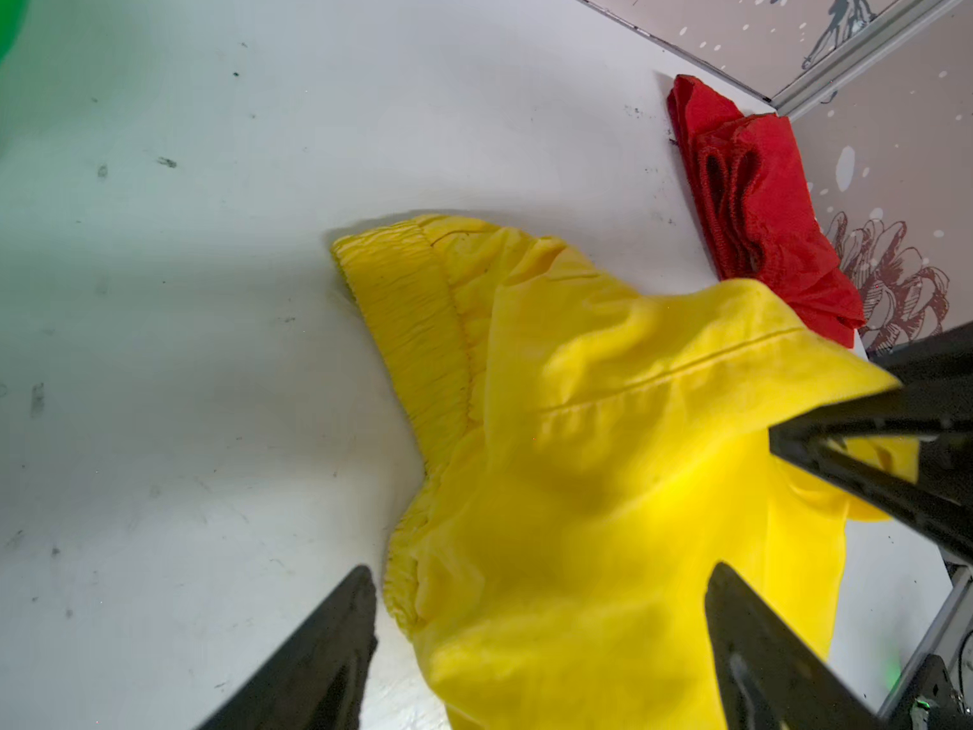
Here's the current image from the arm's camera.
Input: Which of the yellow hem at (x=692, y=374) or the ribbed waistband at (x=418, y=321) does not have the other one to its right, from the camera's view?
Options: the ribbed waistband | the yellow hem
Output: the yellow hem
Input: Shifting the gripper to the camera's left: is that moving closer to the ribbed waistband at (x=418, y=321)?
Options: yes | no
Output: yes
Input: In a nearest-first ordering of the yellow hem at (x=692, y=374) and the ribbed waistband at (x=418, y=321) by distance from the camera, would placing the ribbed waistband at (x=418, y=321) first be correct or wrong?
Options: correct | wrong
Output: wrong
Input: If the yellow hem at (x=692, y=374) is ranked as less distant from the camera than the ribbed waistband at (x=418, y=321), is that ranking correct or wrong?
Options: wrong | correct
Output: correct
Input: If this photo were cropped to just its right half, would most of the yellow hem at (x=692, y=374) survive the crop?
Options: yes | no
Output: yes
